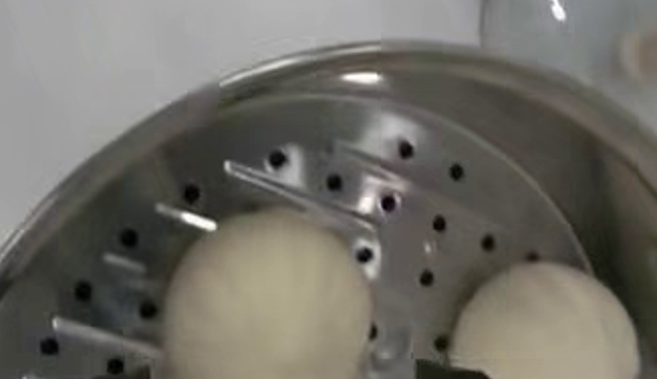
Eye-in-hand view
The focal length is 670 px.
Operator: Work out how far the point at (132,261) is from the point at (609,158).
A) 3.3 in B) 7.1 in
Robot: B)
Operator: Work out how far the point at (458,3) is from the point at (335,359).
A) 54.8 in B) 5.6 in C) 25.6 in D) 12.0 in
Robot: D)
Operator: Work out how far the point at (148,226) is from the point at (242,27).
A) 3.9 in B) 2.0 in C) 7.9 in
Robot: C)
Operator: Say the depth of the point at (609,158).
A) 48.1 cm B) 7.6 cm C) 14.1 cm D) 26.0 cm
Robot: D)
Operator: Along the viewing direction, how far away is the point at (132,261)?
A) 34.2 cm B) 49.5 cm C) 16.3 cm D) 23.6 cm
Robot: D)
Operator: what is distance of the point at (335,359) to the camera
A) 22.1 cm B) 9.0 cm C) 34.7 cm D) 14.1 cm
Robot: A)
